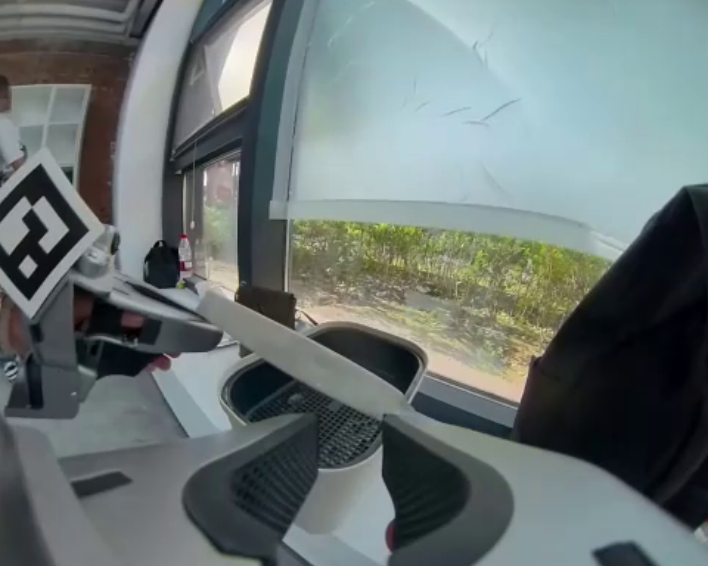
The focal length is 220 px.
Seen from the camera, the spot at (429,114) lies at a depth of 378 millimetres.
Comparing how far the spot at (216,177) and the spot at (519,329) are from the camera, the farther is the spot at (216,177).
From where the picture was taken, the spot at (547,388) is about 202 millimetres away.
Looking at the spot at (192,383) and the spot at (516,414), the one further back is the spot at (192,383).
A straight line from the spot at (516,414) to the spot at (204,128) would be 1242 millimetres long.
